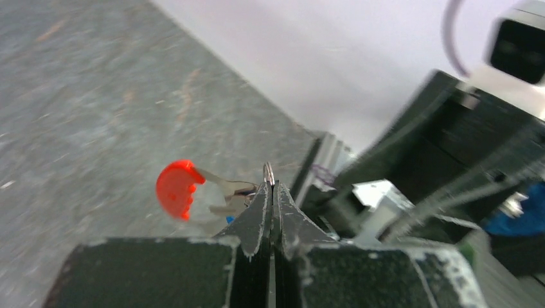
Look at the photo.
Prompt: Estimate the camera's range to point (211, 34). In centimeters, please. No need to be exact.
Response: 74 centimeters.

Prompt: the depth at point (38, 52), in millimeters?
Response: 470 millimeters.

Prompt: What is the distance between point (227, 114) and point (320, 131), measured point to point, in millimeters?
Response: 293 millimeters.

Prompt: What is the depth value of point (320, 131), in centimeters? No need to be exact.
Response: 80 centimeters.

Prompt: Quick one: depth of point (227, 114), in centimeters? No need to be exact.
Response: 63 centimeters.

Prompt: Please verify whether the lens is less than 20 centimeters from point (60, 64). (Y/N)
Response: N.

